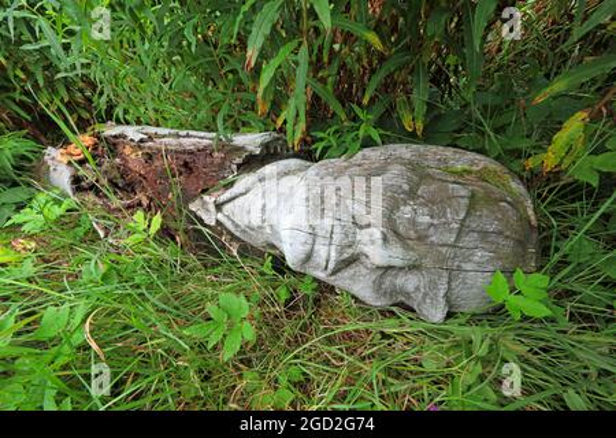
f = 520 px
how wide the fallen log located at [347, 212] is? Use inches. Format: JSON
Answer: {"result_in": 9}
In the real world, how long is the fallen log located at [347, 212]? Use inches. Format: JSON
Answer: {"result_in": 33}
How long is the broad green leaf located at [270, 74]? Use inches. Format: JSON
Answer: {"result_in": 5}
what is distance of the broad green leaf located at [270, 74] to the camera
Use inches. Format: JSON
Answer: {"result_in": 32}
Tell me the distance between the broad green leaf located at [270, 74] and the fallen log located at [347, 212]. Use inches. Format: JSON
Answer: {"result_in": 10}
